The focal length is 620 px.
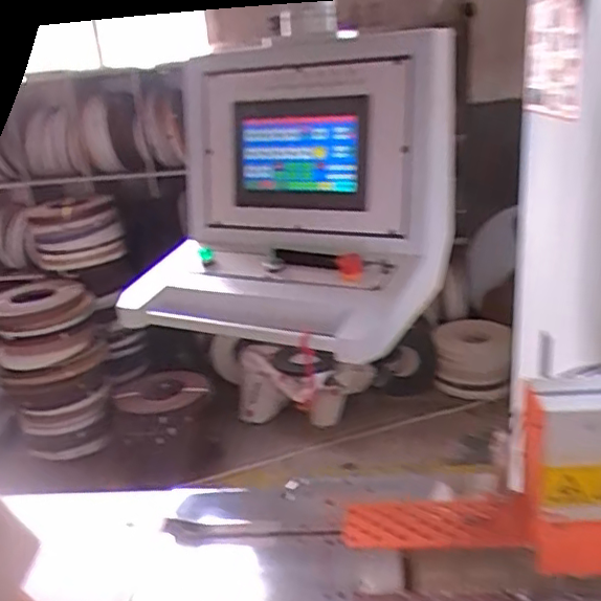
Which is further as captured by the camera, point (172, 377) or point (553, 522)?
point (172, 377)

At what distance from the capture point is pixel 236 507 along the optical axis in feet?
3.057

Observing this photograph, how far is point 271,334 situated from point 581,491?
46.4 cm

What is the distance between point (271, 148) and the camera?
42.59 inches

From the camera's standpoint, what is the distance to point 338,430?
2825 mm

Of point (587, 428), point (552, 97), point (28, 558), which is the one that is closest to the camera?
point (28, 558)

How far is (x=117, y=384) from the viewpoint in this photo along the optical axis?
263.8 centimetres

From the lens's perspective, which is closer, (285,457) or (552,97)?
(552,97)

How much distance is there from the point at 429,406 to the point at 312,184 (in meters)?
1.998

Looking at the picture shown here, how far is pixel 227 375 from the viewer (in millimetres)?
2937

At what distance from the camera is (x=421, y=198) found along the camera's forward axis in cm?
101.7

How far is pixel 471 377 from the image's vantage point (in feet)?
9.419

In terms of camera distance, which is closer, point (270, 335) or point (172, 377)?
point (270, 335)

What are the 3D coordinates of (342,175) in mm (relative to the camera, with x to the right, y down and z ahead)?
(71, -209, 1034)

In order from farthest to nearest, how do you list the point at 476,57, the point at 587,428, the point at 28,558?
the point at 476,57 → the point at 587,428 → the point at 28,558

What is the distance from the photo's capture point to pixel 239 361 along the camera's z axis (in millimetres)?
2848

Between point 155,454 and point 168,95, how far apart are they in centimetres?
147.3

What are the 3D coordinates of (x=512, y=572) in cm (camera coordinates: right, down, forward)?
(26.7, 34.2, 78.0)

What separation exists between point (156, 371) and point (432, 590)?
2.034 meters

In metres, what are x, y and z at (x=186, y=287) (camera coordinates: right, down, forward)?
(-0.200, -0.023, 1.094)

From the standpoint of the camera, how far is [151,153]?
9.102 ft

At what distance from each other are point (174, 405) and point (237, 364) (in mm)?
397

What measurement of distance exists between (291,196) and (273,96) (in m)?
0.170
